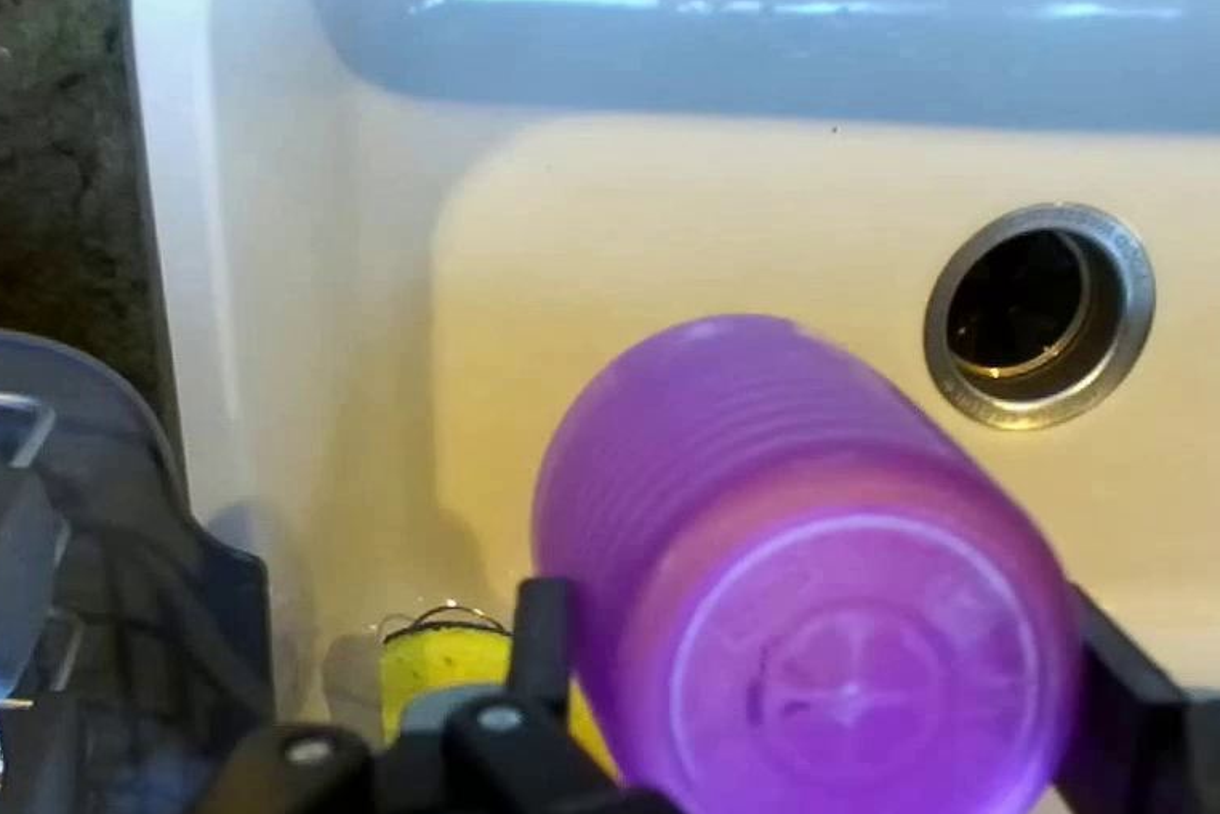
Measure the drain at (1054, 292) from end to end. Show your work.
Actual span ≈ 11.4 cm
Opposite edges: (972, 417), (1107, 214)
Apparent span = √((1107 - 972)² + (417 - 214)²) = 244 px
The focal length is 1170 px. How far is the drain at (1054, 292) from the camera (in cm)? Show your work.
Depth = focal length × actual span / apparent span = 1170 × 11.4 / 244 = 54.7 cm
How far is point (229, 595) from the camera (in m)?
0.351
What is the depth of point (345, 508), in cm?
53.5
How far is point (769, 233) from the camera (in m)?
0.554
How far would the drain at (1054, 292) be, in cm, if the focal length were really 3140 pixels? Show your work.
Depth = focal length × actual span / apparent span = 3140 × 11.4 / 244 = 146.7 cm
